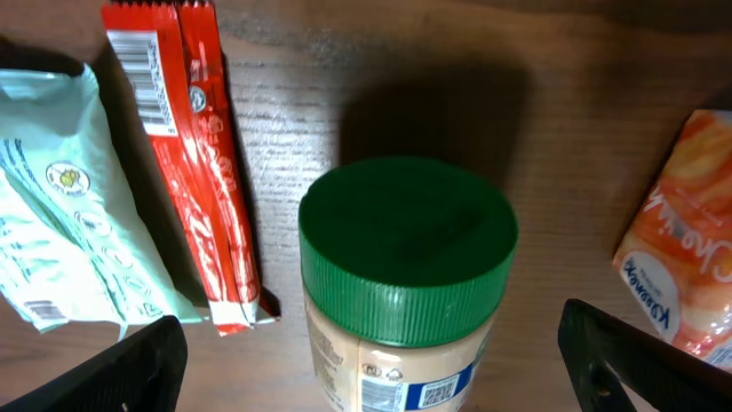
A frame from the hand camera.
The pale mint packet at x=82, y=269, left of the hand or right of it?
left
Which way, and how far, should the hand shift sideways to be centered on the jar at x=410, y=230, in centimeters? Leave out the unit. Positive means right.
+1.3
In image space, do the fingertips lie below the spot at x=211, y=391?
Nope
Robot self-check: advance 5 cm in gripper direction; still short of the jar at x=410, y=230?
Nope
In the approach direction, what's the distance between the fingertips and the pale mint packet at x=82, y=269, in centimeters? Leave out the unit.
5.6
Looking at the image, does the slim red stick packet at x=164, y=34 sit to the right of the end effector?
Nope
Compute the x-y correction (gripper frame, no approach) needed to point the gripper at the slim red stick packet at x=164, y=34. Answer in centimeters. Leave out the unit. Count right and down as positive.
(-6.1, -7.2)
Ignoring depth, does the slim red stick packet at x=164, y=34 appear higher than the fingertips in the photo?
Yep
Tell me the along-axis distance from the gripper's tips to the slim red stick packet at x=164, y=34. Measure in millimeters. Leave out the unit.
51
